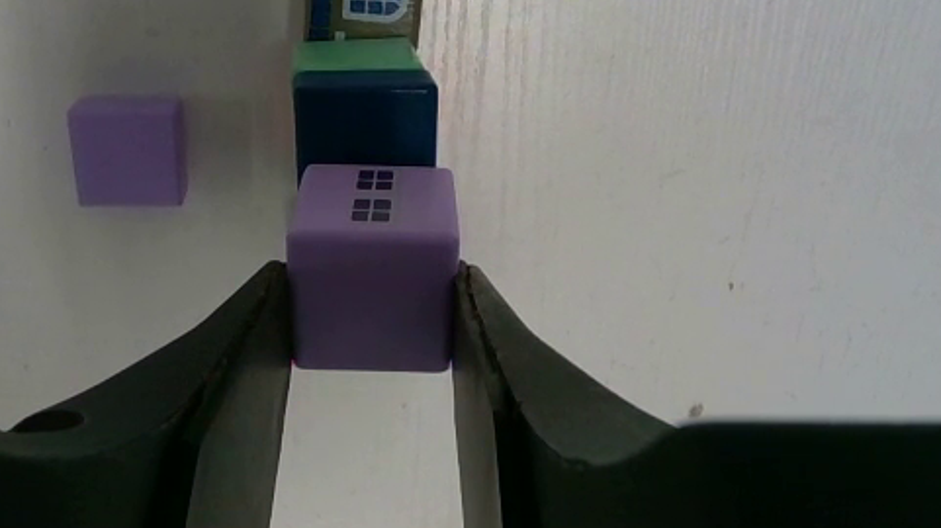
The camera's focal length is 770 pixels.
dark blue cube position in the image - (362, 124)
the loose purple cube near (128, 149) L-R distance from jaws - Left 73 mm
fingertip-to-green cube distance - 54 mm
